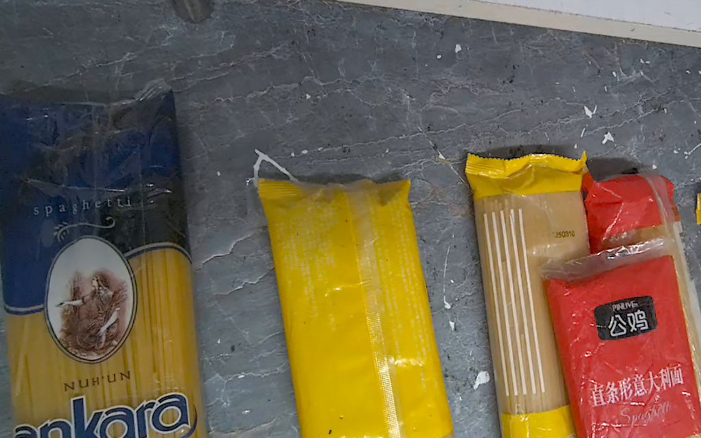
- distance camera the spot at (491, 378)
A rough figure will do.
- ~0.29 metres.
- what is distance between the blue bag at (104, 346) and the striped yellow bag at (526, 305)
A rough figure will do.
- ~0.22 metres.
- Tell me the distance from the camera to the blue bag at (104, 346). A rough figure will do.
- ~0.25 metres.
